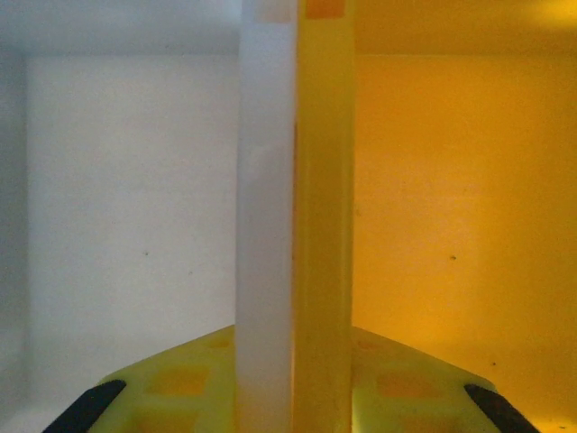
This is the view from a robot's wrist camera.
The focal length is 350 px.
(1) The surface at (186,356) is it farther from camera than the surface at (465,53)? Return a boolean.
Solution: false
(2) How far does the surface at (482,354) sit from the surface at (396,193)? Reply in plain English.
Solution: Going straight from the surface at (396,193) to the surface at (482,354) covers 7.0 cm.
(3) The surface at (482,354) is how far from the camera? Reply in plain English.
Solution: The camera sees the surface at (482,354) at a depth of 13.4 cm.
